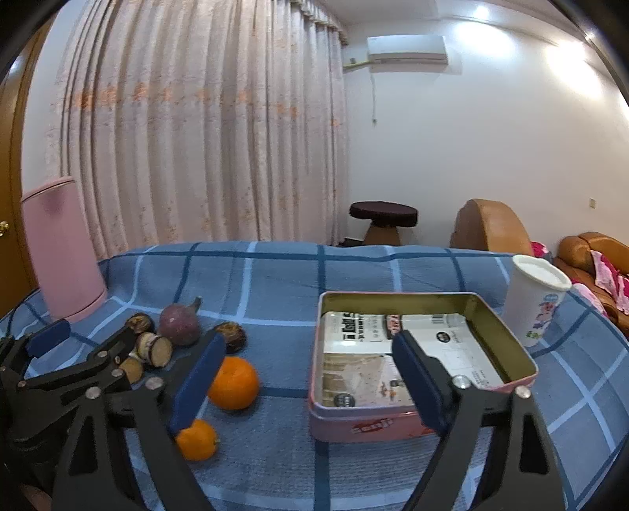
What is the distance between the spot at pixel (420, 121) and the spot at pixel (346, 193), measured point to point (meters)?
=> about 1.1 m
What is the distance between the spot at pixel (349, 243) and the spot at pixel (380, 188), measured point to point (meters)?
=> about 0.7 m
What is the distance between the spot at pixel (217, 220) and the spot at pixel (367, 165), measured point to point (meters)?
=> about 1.8 m
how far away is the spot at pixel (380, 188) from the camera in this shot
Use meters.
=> about 2.4 m
